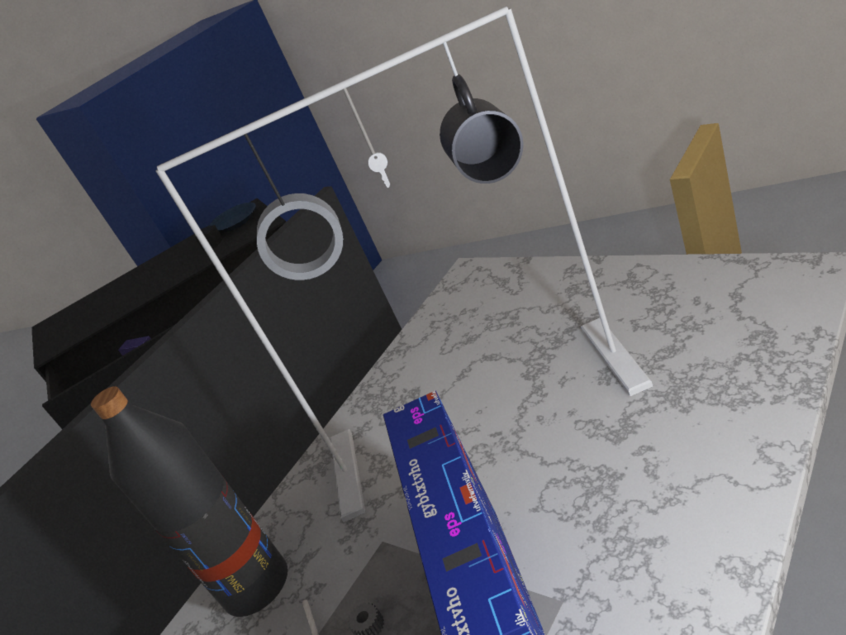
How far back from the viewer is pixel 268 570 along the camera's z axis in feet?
2.859

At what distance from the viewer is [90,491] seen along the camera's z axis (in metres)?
1.073

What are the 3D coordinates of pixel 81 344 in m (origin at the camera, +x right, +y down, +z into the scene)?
(-0.992, 0.078, 2.203)

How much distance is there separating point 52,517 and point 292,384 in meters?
0.411

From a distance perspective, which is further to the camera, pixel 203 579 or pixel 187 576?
pixel 187 576

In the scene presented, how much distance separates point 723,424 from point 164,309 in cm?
182.1

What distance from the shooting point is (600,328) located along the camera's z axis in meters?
1.034

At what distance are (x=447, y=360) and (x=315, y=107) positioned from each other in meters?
2.212

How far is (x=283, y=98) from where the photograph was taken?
296.9 cm

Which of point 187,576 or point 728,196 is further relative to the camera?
point 728,196

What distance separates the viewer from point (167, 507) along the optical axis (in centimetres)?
77.7

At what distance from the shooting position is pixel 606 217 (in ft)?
9.949

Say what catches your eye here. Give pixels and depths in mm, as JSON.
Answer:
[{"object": "key", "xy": [379, 165], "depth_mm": 804}]

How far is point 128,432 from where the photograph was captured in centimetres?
75.3

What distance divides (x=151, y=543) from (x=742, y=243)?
2141 millimetres

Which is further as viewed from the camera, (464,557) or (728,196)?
(728,196)

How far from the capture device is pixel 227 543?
0.825 metres

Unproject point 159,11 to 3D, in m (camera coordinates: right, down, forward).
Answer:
(-1.041, -1.208, 3.002)
